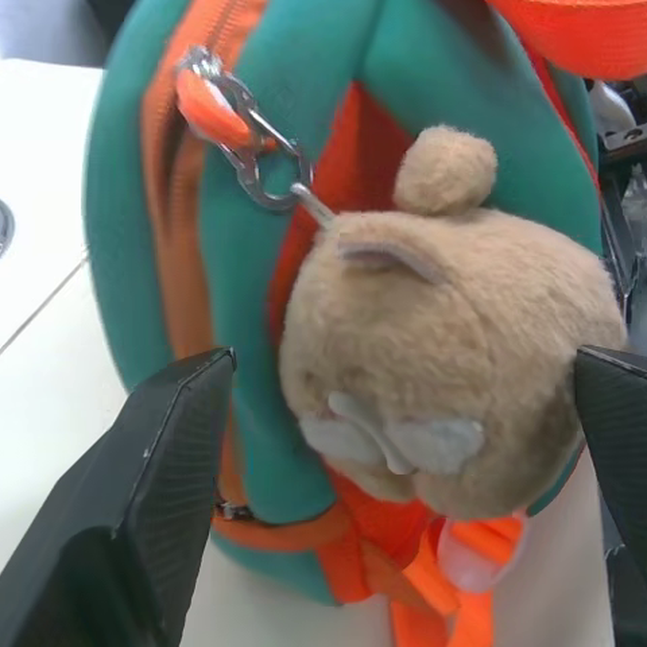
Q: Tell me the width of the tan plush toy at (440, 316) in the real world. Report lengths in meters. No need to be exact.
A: 0.07 meters or so.
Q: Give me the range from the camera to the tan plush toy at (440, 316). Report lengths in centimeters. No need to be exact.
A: Maybe 9 centimeters.
